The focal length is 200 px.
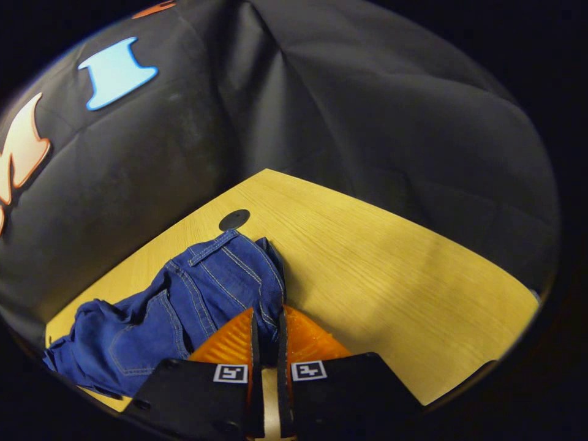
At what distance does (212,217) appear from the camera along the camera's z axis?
0.330m

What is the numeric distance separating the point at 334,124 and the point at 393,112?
0.599 ft

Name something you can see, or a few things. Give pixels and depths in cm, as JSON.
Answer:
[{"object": "black cloth wall", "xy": [365, 110], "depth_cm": 40.1}]

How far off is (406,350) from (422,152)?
0.460 m

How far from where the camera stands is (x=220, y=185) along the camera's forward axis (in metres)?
0.429

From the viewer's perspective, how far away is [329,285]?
164 mm

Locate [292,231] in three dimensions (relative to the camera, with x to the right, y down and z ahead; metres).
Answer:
(-0.002, 0.016, 0.239)

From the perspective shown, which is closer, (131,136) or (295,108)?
(131,136)

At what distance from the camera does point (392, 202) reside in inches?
20.68

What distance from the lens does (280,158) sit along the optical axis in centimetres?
48.9

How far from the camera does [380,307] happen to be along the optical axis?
0.132 metres

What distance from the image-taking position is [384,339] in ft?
0.354

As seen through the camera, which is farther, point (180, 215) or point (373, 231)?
point (180, 215)

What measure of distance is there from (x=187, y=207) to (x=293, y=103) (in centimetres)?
40.7

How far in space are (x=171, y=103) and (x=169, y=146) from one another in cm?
11.0

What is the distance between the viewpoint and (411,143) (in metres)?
0.378

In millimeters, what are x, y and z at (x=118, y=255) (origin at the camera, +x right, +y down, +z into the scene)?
(-401, 91, 313)

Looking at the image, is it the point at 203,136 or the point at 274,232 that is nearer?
the point at 274,232
